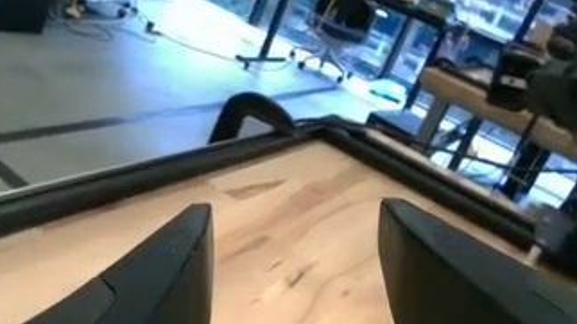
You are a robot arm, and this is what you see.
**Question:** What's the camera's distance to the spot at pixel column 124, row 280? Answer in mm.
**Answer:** 72

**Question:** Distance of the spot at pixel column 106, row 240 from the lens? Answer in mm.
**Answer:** 417

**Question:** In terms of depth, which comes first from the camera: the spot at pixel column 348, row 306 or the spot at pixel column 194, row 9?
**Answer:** spot at pixel column 348, row 306

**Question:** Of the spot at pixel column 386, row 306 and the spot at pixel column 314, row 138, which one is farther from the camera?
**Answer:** spot at pixel column 314, row 138

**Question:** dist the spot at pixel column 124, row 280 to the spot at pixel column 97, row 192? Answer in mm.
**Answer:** 401

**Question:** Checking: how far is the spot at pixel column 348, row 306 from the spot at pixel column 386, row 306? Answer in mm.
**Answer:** 42

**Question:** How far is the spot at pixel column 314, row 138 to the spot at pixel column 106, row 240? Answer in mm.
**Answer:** 451

